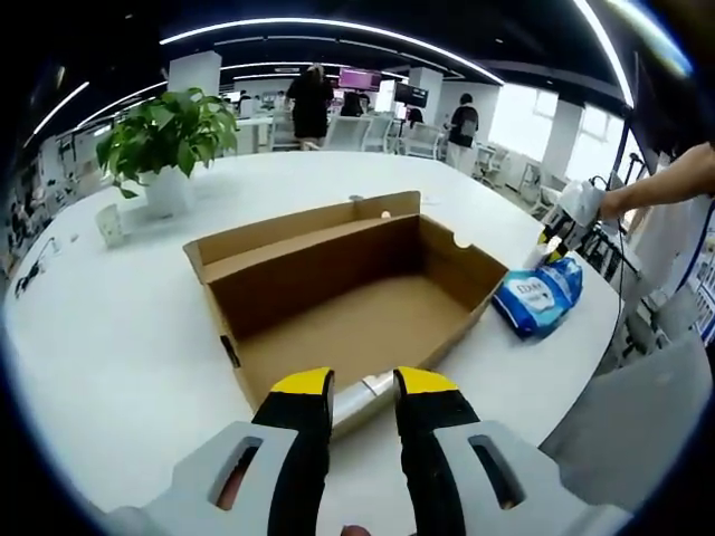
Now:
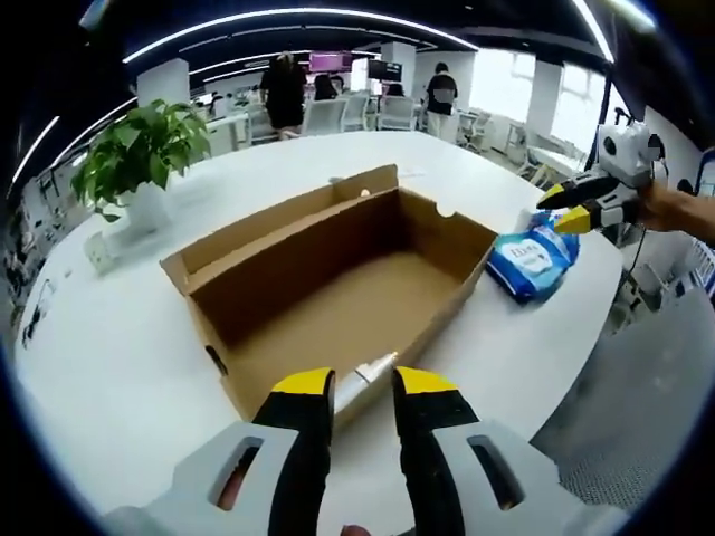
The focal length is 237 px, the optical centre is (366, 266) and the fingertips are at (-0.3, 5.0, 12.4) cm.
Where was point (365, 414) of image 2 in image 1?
[370, 424]
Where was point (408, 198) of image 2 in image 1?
[427, 225]
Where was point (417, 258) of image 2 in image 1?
[429, 283]
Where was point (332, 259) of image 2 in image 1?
[347, 273]
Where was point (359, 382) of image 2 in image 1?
[365, 391]
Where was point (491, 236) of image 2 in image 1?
[502, 270]
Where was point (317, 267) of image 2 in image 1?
[334, 279]
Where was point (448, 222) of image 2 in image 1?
[463, 253]
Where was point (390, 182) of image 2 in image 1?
[412, 208]
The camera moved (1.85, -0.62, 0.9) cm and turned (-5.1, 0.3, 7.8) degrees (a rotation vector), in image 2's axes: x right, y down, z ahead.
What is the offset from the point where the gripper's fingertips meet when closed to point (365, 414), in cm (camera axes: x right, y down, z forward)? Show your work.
In image 1: (370, 424)
Lens distortion: too large to triangulate
Estimated depth: about 18.2 cm
Right of the camera: about 0.0 cm
Down from the camera: about 13.4 cm
Offset = (right, down, depth) - fingertips = (0.0, 13.4, 18.2) - (-0.3, 5.0, 12.4) = (0.3, 8.4, 5.8) cm
Would the fingertips close on that exact spot? no
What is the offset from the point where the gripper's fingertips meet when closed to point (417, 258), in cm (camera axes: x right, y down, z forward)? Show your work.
In image 1: (429, 283)
Lens distortion: too large to triangulate
Estimated depth: about 33.6 cm
Right of the camera: about 7.4 cm
Down from the camera: about -1.1 cm
Offset = (right, down, depth) - fingertips = (7.4, -1.1, 33.6) - (-0.3, 5.0, 12.4) = (7.7, -6.1, 21.2) cm
Would the fingertips close on that exact spot? no
